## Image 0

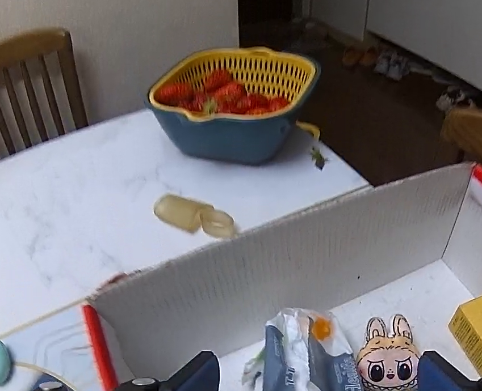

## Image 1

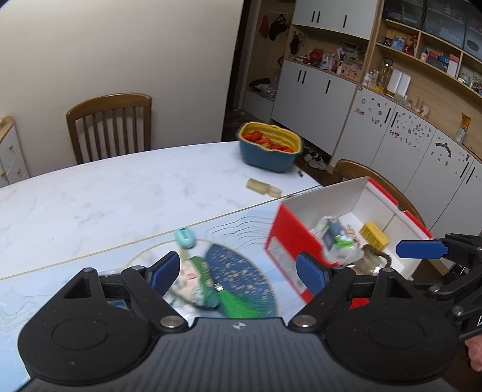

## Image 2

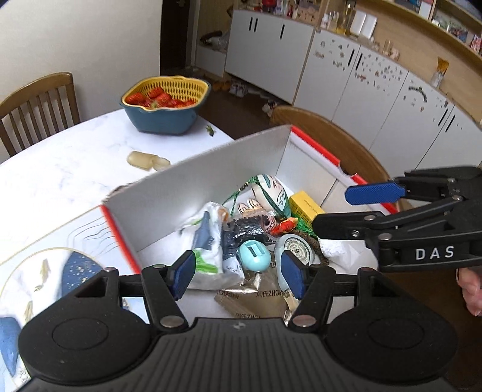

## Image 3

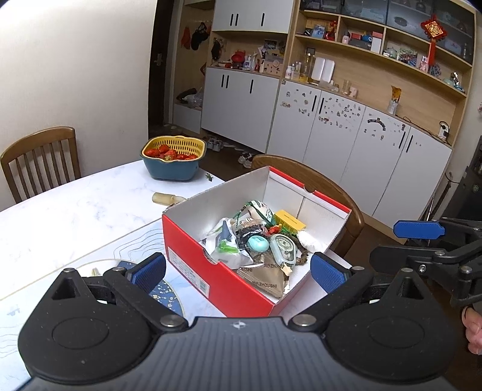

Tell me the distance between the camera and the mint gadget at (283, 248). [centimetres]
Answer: 39.6 centimeters
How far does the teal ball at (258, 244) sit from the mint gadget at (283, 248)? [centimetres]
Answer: 6.0 centimeters
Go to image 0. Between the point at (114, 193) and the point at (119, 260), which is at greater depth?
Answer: The point at (114, 193)
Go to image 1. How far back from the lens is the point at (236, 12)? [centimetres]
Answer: 97.8 centimeters
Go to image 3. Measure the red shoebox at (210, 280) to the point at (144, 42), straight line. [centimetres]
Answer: 136.6 centimeters
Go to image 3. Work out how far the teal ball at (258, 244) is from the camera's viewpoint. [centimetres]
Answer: 36.3 centimeters
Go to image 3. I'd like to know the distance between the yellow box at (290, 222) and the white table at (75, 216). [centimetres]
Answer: 49.1 centimeters
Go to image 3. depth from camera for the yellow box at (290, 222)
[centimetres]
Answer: 47.1 centimeters
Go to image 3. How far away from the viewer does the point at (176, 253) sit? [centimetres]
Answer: 34.2 centimeters
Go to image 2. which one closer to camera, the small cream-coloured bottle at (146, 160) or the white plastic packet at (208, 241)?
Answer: The white plastic packet
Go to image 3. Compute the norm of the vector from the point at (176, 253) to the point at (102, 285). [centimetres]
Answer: 27.2 centimeters
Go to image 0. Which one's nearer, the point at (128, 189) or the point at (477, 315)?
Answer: The point at (477, 315)
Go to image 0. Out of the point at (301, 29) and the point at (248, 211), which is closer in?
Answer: The point at (248, 211)
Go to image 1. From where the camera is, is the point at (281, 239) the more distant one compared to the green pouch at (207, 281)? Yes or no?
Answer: Yes
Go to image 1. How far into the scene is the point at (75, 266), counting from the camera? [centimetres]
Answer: 29.1 centimeters
